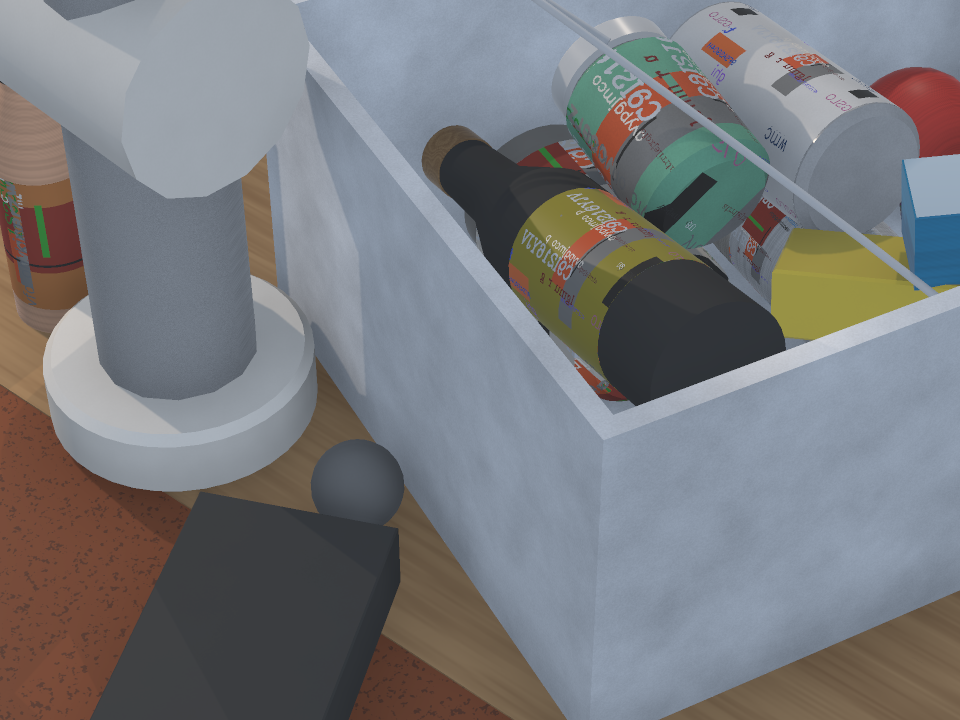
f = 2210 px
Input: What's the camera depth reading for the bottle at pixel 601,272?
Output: 85.9 centimeters
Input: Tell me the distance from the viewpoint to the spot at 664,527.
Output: 79.6 centimeters
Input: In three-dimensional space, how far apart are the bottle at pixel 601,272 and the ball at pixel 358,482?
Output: 14.4 centimeters
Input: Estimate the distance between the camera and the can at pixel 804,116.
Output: 94.2 centimeters
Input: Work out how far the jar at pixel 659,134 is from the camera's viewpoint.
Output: 91.1 centimeters
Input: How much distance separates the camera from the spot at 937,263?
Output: 89.2 centimeters
